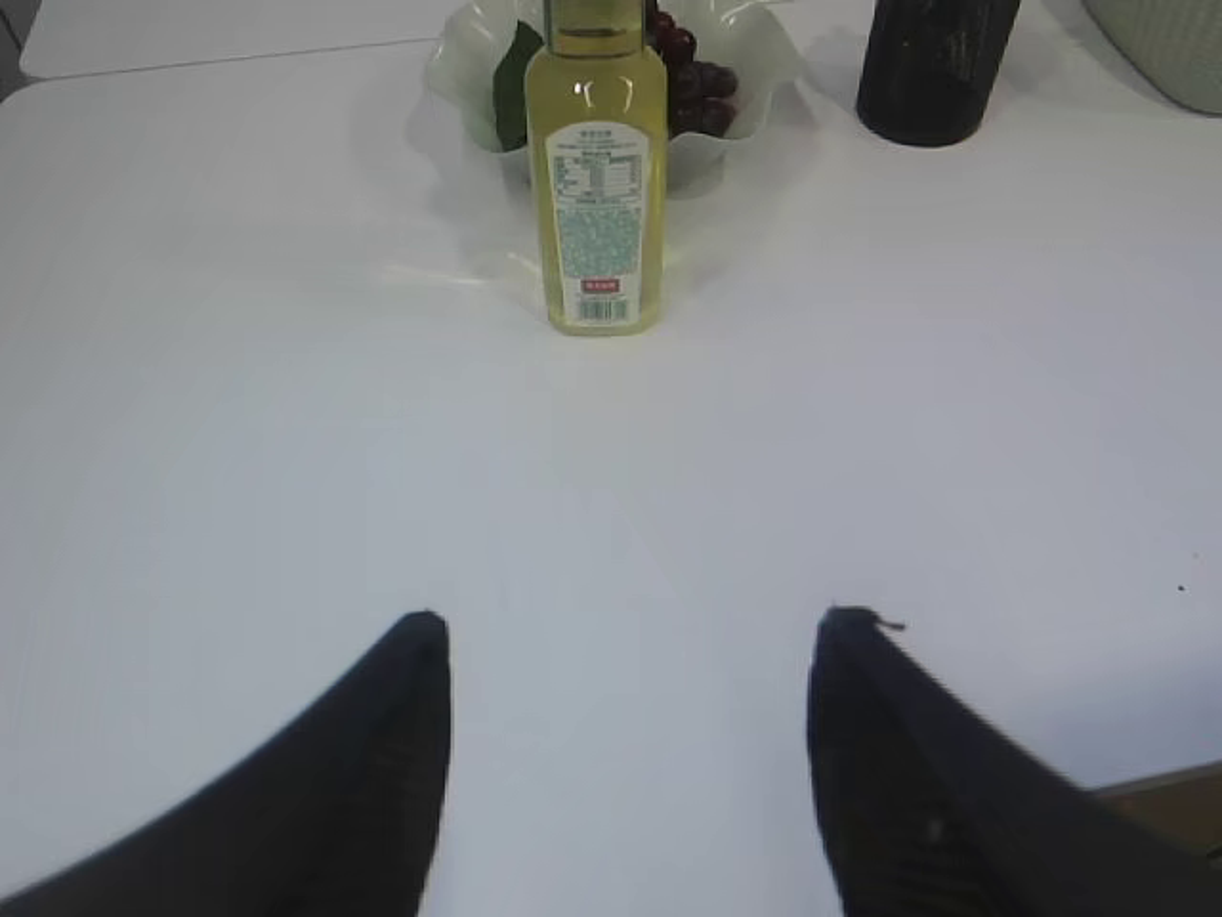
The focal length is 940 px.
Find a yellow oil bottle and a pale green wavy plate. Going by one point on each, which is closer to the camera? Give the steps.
Yellow oil bottle: at (602, 190), depth ~ 41.6 cm
Pale green wavy plate: at (461, 56), depth ~ 57.6 cm
Depths: 41.6 < 57.6
Closer: yellow oil bottle
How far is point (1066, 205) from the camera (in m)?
0.549
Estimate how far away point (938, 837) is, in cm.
7.8
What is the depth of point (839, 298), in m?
0.503
